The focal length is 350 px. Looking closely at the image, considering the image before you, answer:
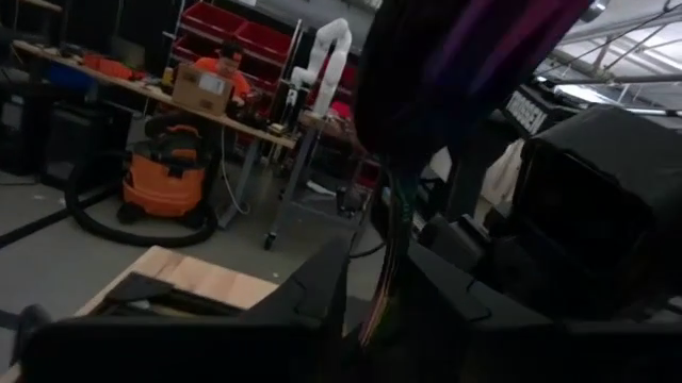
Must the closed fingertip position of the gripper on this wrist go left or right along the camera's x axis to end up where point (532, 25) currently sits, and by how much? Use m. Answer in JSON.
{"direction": "right", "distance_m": 0.027}

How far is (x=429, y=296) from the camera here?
2.93 inches

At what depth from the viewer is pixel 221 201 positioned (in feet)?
8.987

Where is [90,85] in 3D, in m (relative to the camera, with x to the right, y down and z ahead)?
(-1.801, -0.778, 2.428)

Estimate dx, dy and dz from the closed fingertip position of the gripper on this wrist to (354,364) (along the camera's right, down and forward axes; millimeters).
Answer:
(-6, 42, 13)

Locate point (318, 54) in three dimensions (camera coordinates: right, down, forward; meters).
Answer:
(-0.161, -0.899, 2.207)

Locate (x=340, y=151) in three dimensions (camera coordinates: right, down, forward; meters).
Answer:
(-0.026, -0.400, 3.202)

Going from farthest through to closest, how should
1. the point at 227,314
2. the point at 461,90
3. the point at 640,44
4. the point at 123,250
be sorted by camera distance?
1. the point at 640,44
2. the point at 123,250
3. the point at 227,314
4. the point at 461,90

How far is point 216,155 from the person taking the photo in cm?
250.9

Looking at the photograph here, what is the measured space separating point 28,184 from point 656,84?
6.079 m

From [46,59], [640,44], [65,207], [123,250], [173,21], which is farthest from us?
[640,44]

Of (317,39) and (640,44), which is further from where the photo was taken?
(640,44)

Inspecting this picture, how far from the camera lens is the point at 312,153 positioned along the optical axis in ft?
8.365

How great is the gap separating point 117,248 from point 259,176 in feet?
6.829

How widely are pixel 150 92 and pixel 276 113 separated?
869 millimetres

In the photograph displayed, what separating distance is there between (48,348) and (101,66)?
2896 mm

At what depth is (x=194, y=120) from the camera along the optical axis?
2349mm

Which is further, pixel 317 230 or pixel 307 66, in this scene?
pixel 317 230

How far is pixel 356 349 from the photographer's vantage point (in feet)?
0.405

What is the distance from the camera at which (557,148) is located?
0.123m

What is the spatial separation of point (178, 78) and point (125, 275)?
2.023 metres

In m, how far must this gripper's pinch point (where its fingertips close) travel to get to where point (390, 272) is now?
0.013

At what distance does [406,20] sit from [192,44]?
4.082m

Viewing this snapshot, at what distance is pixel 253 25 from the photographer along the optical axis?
3.625m

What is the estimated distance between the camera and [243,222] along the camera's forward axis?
267.0 cm

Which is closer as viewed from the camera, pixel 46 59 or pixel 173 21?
pixel 46 59

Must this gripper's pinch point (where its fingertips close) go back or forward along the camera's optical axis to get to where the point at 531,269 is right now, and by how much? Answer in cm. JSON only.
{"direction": "forward", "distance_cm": 3.2}
